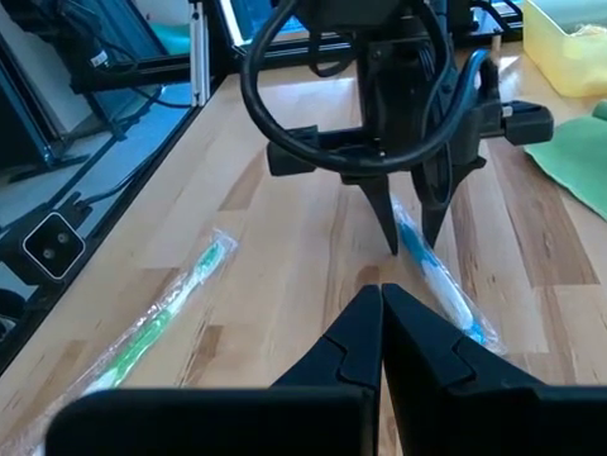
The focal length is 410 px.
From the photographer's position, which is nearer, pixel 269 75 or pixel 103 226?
pixel 103 226

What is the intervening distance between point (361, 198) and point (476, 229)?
4.12 inches

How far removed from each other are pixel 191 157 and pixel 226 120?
0.281 ft

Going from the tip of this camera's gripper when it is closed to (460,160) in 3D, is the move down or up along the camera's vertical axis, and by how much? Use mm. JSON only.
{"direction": "up", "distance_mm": 61}

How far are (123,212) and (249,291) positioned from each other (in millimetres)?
192

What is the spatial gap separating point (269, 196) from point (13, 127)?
8.428 ft

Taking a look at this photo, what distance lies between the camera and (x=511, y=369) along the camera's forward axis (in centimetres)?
5.9

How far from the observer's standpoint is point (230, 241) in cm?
35.6

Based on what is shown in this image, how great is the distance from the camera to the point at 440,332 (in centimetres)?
7.3

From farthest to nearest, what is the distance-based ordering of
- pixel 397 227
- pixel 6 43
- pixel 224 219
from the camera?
pixel 6 43 → pixel 224 219 → pixel 397 227

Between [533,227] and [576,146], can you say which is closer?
[533,227]

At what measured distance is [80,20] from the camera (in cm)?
67.7

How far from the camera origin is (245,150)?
1.555 feet

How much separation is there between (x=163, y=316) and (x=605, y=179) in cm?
35.7

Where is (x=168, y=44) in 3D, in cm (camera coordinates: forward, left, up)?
(333.3, 104.7, 143.7)

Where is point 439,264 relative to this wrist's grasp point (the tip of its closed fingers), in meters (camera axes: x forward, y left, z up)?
(0.176, -0.075, -0.007)

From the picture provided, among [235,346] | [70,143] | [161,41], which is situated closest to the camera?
[235,346]

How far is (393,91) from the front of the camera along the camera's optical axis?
0.763ft

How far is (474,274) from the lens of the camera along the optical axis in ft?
0.895

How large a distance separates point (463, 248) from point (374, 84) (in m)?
0.137

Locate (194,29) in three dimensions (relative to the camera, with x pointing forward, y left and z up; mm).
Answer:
(611, 157, 287)

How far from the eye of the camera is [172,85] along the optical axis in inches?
27.55

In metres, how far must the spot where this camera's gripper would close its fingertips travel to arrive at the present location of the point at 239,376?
0.176

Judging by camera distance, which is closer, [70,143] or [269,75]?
[269,75]

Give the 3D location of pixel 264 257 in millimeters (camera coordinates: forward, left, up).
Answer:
(332, 30, -24)

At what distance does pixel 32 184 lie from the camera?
2.387 metres

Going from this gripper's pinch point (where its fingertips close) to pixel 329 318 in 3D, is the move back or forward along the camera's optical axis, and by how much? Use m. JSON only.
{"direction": "forward", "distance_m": 0.165}
